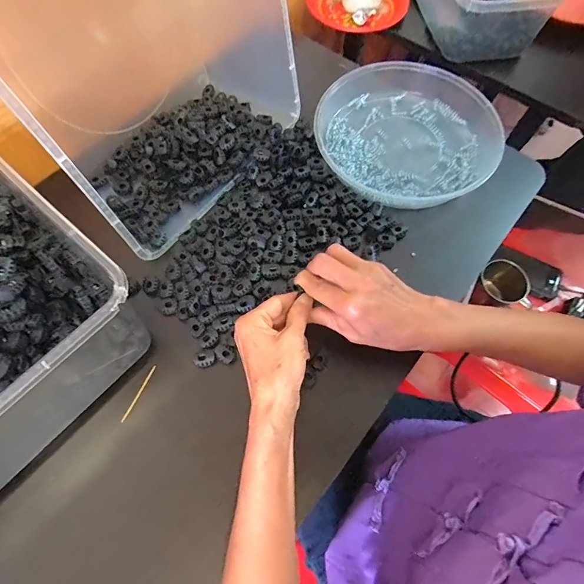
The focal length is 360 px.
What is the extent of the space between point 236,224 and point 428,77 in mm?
352

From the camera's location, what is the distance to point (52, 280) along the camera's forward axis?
298 mm

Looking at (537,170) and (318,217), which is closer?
(318,217)

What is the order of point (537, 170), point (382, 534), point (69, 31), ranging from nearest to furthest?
point (382, 534) → point (69, 31) → point (537, 170)

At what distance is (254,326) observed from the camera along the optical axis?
0.997 feet

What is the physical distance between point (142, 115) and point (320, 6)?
0.360 meters

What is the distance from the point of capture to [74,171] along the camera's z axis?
0.297 meters

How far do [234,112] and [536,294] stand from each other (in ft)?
2.130

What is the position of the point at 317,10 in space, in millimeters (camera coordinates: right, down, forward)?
(43, -470, 593)

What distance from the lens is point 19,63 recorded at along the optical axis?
17.06 inches

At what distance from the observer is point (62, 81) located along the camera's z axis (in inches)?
18.30

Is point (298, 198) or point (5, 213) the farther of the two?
point (298, 198)

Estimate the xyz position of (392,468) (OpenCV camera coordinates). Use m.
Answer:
(0.114, 0.201, 0.405)

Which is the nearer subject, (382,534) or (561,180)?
(382,534)

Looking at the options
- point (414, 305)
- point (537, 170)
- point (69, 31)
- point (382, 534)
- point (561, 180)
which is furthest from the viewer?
point (561, 180)

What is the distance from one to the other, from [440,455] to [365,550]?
0.427 feet

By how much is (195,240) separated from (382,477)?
0.347m

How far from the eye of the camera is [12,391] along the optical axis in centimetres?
21.6

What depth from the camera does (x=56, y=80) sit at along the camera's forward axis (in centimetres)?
46.2

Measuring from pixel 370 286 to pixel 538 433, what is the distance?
7.72 inches

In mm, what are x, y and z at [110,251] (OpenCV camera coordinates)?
(-205, -46, 402)

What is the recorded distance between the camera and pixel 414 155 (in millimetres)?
475

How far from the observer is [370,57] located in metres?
0.651
